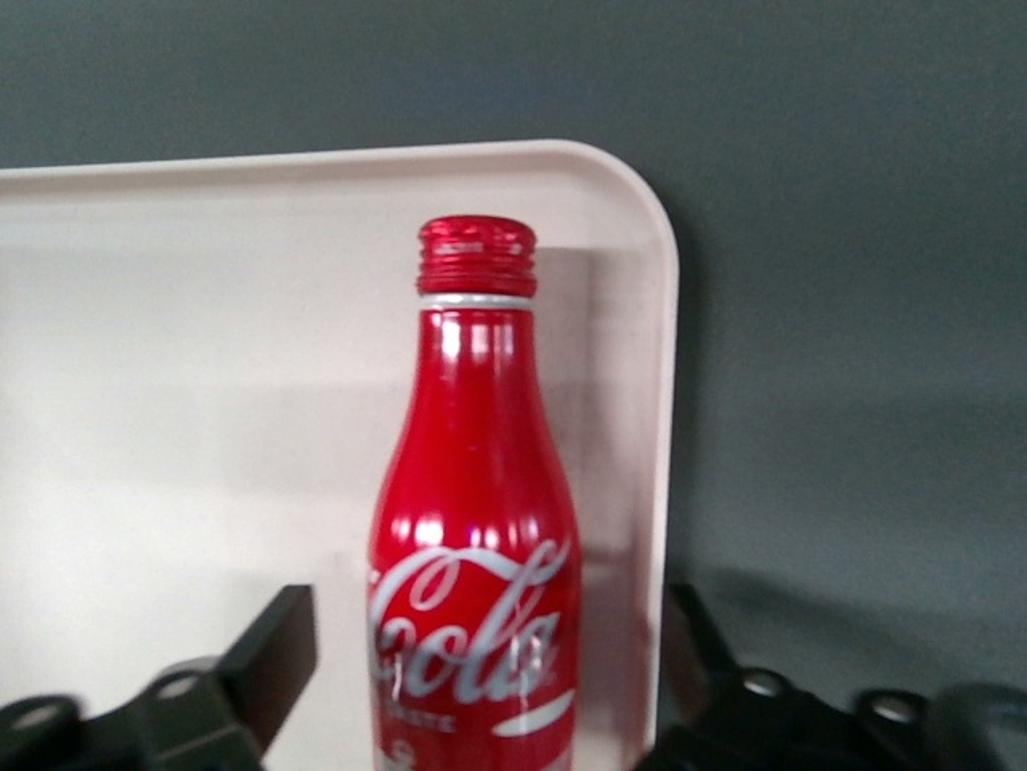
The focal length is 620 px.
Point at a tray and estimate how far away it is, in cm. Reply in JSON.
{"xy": [209, 317], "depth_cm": 20.1}
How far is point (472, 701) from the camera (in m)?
0.133
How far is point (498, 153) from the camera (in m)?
0.171
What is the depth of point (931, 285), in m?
0.152
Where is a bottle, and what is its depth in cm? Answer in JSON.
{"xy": [475, 553], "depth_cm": 13.1}
